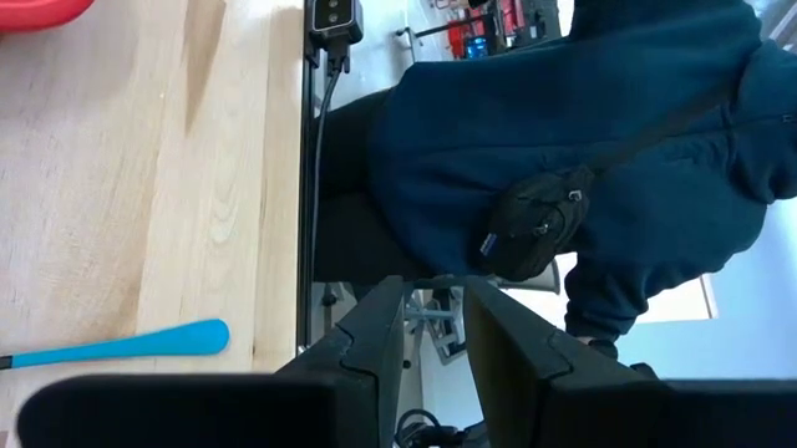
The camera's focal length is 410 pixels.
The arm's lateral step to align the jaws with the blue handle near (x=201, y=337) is 5.1 inches left.
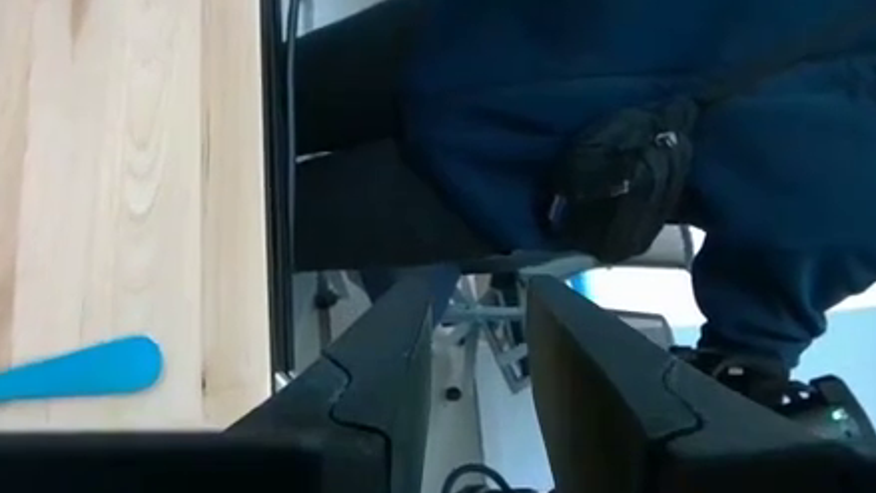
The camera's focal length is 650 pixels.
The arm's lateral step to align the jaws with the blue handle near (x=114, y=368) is 5.0 inches left.
